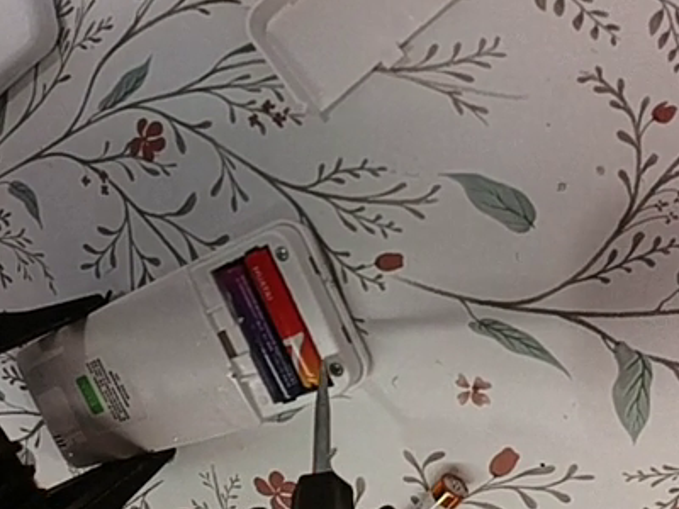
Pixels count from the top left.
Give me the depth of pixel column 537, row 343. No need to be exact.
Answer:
~15 centimetres.
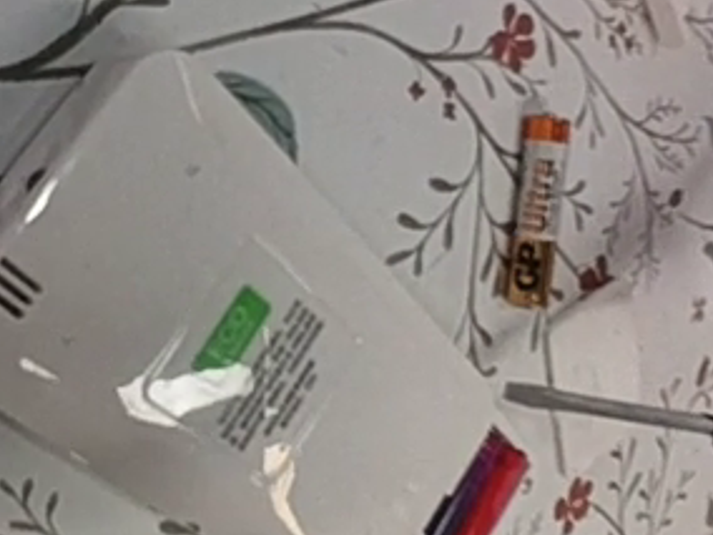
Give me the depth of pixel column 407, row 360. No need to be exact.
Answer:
~15 centimetres.
